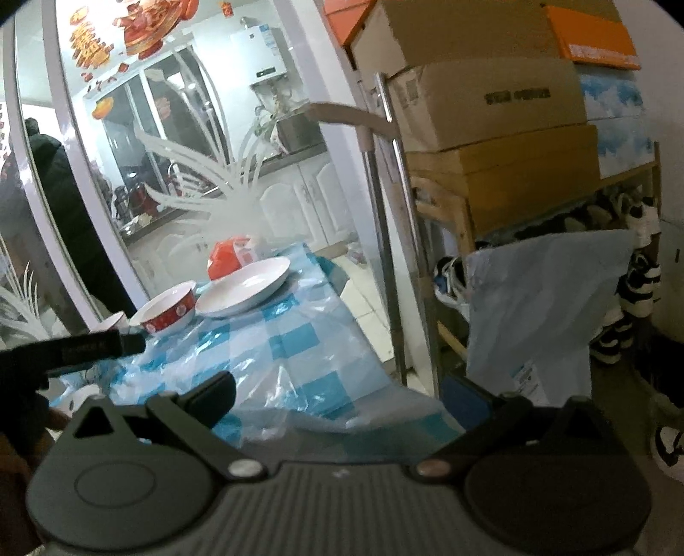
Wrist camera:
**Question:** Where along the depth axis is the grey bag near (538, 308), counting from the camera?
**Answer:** 386 mm

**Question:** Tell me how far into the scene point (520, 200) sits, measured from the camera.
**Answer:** 357 mm

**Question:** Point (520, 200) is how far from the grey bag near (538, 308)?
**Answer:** 151 mm

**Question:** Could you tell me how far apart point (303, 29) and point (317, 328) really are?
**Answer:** 655 mm

